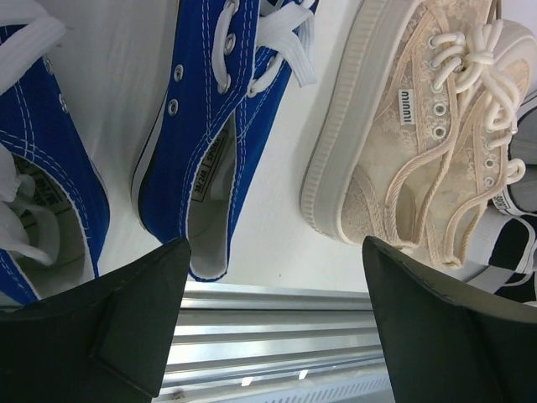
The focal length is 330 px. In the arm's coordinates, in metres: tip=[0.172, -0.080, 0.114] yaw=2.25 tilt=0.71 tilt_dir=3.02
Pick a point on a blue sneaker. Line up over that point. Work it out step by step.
Blue sneaker: at (54, 217)
Going straight down, the gripper lands at: (232, 208)
Offset right in the image ≈ -0.087 m
Offset up in the image ≈ 0.004 m
Image right, in the arm's axes = (cos(yaw), sin(yaw)) = (cos(2.25), sin(2.25)) = (-0.628, 0.778)
Image up, in the arm's axes = (-sin(yaw), cos(yaw)) = (-0.778, -0.628)
Move = offset right × image right + offset up × image up = -0.087 × (-0.628, 0.778) + 0.004 × (-0.778, -0.628) = (0.052, -0.070) m
New position = tip + move = (0.172, -0.080) + (0.052, -0.070) = (0.224, -0.150) m
Distance to move = √(0.052² + (-0.070)²) = 0.087 m
Lined up before the move (within 0.02 m)? 0.087 ≥ 0.02, so no
